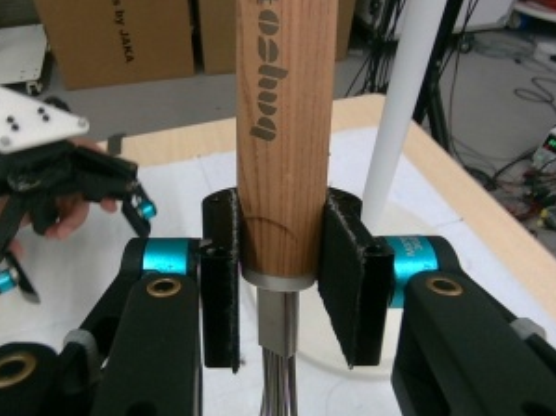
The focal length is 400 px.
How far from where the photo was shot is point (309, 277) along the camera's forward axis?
0.103m

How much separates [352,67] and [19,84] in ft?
5.494

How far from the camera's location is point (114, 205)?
1.130 ft

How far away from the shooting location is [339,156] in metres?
0.546

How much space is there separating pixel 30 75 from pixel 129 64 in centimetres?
44.5

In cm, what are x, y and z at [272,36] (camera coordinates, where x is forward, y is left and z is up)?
(8.7, 0.1, 3.7)

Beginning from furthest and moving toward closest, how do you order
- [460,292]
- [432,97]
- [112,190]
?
[432,97] → [112,190] → [460,292]

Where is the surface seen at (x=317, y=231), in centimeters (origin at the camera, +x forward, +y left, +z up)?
(10.1, -0.9, -0.6)

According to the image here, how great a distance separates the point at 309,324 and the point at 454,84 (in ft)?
6.403

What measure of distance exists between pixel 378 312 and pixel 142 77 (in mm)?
2003

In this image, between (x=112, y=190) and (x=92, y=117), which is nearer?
(x=112, y=190)

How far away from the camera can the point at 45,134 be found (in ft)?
0.895

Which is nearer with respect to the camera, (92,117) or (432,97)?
(432,97)

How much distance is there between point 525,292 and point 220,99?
1.580 m

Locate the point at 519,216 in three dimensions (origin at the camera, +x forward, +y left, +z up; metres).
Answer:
(1.391, -0.776, -0.027)

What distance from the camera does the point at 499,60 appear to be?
2211 mm

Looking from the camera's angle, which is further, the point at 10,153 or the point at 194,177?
the point at 194,177

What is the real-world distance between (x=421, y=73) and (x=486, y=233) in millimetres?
283

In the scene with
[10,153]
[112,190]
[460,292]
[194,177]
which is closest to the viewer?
[460,292]

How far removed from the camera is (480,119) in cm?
182.0

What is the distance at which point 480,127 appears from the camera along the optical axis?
1.782m

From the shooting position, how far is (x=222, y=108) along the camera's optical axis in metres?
1.742

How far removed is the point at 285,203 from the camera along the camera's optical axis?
0.096 metres
